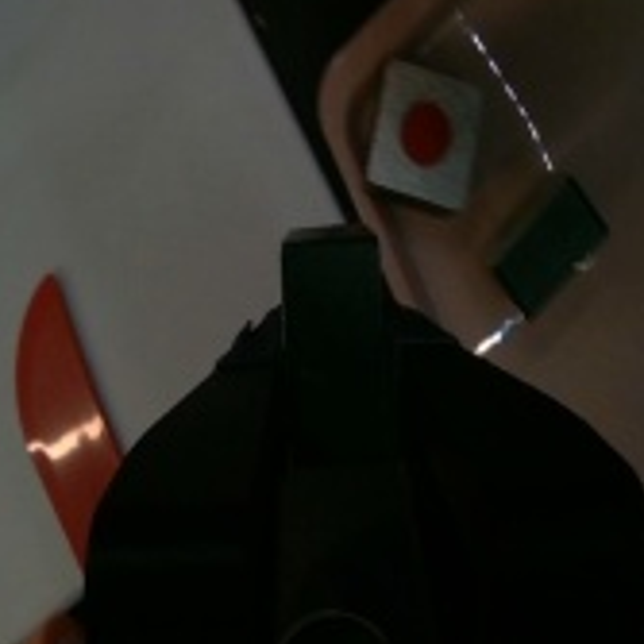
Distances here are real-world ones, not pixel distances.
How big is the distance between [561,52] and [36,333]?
0.23 metres

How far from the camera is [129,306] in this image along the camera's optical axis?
0.838 feet

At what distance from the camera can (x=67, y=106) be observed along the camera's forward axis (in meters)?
0.24

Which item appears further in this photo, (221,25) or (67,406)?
(67,406)

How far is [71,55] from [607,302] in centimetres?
23.2

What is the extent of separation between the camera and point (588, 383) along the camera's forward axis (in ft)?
0.82

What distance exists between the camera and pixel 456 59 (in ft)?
0.77

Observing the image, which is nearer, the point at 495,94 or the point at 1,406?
the point at 495,94

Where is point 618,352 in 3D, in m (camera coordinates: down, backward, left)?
(0.009, -0.247, -0.120)

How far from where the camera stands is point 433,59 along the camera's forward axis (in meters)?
0.23

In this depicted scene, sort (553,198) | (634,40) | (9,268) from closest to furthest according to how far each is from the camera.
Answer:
(553,198), (634,40), (9,268)

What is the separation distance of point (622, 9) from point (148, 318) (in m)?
0.21

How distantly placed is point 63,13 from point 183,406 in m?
0.20

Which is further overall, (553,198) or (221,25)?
(221,25)

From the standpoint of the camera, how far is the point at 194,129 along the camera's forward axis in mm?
243

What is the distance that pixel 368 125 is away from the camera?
0.24 m

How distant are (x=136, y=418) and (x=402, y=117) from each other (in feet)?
0.48

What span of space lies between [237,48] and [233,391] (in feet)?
0.54

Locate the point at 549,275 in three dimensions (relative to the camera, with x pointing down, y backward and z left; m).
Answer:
(-0.012, -0.207, -0.077)

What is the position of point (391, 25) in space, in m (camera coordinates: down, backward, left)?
(-0.085, -0.227, -0.026)

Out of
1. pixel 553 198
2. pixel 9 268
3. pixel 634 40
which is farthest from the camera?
pixel 9 268

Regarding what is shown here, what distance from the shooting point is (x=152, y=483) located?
79mm

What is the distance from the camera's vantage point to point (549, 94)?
23.4cm
